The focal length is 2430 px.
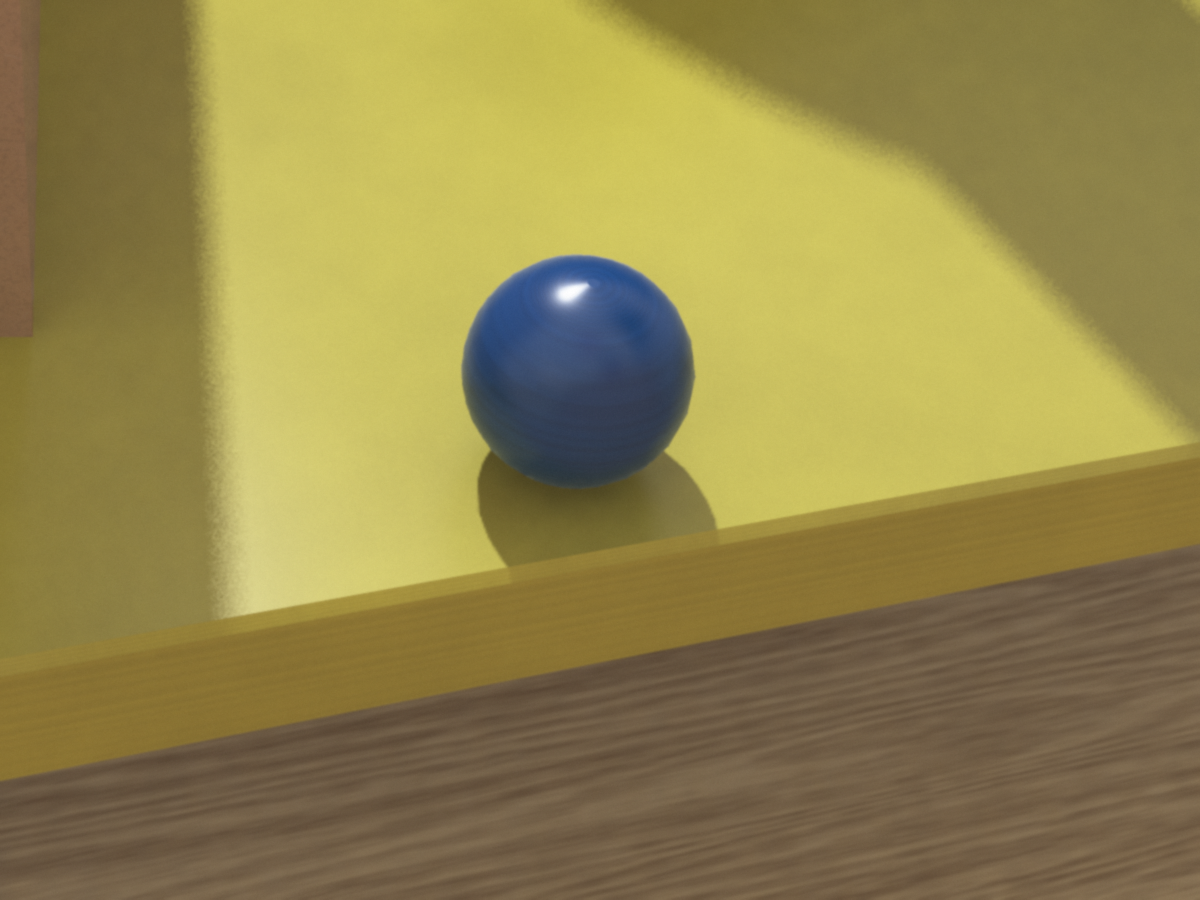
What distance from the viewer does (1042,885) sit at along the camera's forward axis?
5.074ft

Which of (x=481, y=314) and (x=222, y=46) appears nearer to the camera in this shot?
(x=481, y=314)

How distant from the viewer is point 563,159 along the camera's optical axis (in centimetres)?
48.8

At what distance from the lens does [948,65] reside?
20.90 inches

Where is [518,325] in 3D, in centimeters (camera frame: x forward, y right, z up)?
(39.8, -1.3, 2.0)

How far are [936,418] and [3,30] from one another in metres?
0.179

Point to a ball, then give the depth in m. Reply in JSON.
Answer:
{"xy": [578, 371], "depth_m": 0.394}

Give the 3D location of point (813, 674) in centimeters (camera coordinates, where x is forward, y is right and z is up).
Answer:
(164.8, 14.5, -15.2)

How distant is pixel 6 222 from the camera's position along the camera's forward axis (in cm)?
41.2

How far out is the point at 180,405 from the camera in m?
0.424

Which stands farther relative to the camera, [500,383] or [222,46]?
[222,46]

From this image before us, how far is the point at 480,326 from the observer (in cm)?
40.5

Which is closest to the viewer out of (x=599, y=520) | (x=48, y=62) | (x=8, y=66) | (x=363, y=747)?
(x=8, y=66)

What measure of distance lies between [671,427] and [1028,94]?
0.533ft

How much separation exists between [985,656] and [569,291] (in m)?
1.322

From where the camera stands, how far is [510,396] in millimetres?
398

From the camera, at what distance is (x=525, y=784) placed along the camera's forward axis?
1549mm

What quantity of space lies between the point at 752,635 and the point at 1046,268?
3.915 ft
